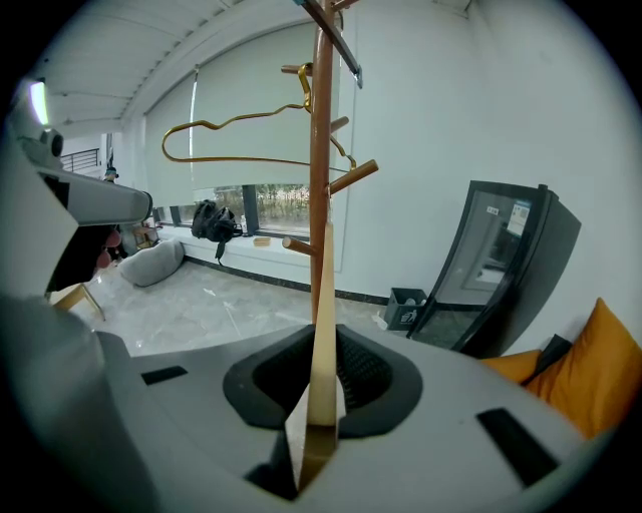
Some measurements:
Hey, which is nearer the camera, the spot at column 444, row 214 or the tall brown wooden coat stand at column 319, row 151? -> the tall brown wooden coat stand at column 319, row 151
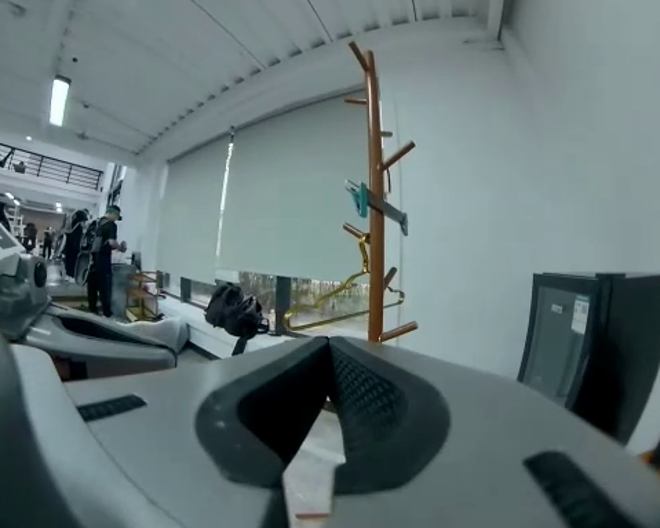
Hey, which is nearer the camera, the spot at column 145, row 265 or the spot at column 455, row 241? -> the spot at column 455, row 241
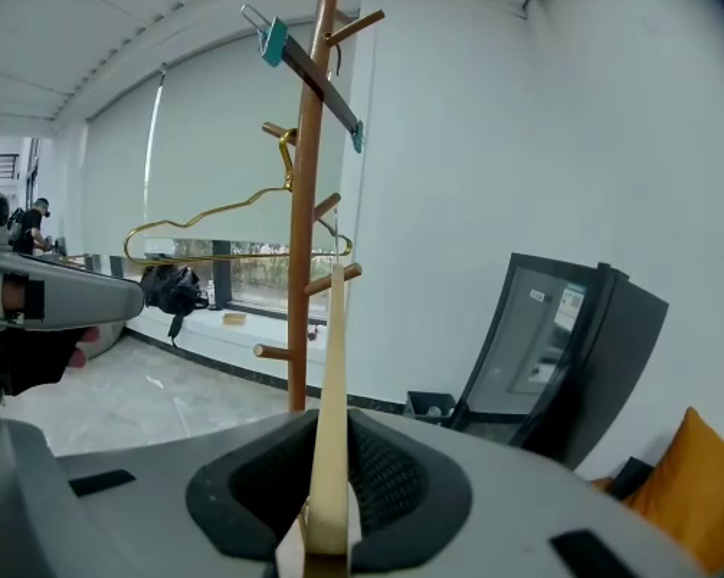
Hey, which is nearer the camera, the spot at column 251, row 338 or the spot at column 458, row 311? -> the spot at column 458, row 311
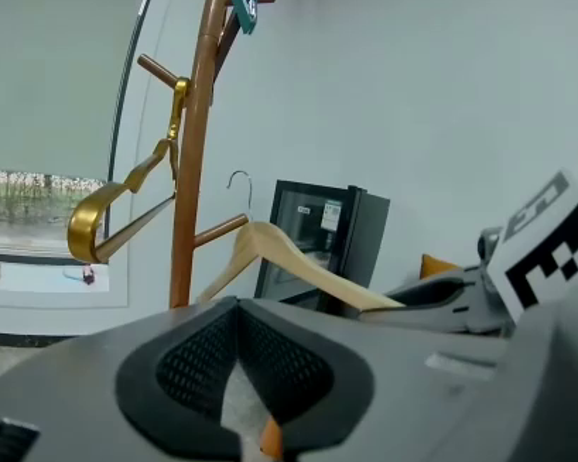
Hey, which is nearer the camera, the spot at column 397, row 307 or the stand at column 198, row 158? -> the spot at column 397, row 307
